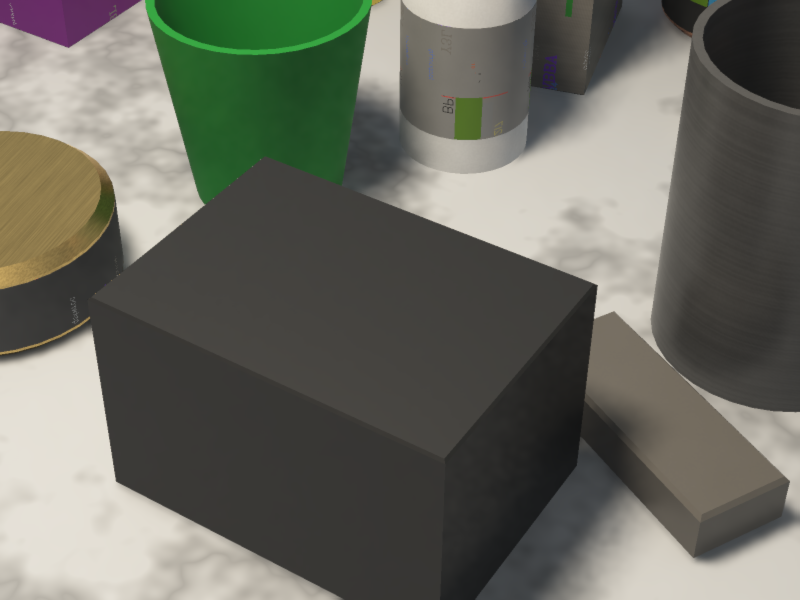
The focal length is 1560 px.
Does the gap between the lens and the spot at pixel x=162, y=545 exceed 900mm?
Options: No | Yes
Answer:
No
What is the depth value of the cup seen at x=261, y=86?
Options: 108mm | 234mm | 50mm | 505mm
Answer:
505mm
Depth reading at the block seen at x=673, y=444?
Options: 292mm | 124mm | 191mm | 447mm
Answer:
447mm
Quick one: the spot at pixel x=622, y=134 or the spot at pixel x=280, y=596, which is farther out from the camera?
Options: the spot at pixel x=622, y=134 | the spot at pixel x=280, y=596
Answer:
the spot at pixel x=622, y=134
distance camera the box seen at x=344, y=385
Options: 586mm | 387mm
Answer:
387mm
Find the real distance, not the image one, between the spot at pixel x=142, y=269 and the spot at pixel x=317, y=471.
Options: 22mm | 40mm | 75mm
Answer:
75mm
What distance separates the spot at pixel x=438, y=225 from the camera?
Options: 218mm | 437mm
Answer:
437mm
